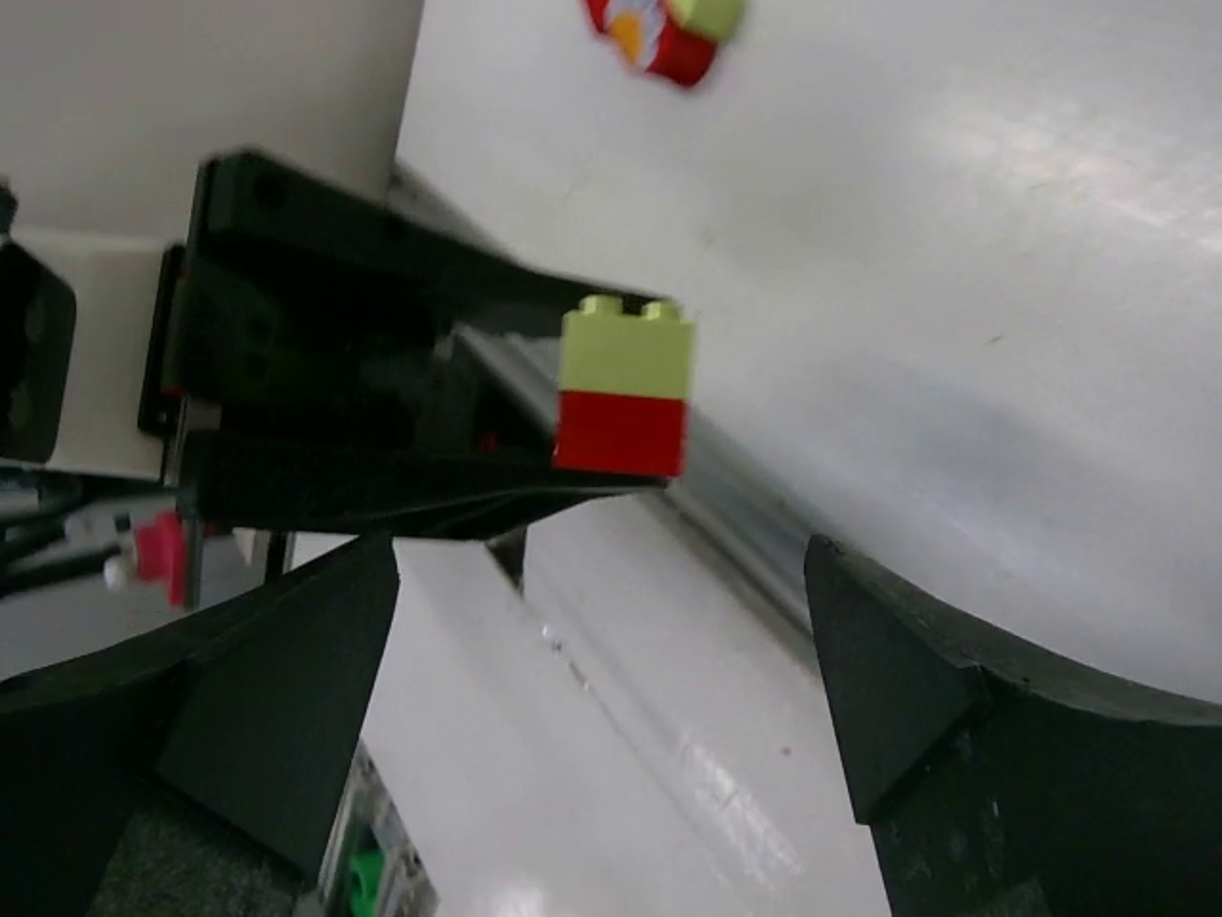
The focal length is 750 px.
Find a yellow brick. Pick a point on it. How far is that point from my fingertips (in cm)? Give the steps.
Where the fingertips would meet: at (598, 549), depth: about 14.9 cm
Yellow brick: at (613, 352), depth: about 18.4 cm
Ahead = object depth - fingertip depth = 18.4 - 14.9 = 3.5 cm
Right of the fingertips: about 0.2 cm
Down from the fingertips: about -4.4 cm
Straight-line distance = sqrt(ahead^2 + right^2 + down^2) = sqrt(3.5^2 + 0.2^2 + (-4.4)^2) = 5.6 cm
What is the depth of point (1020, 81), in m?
0.279
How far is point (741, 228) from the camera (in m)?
0.384
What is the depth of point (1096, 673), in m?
0.083
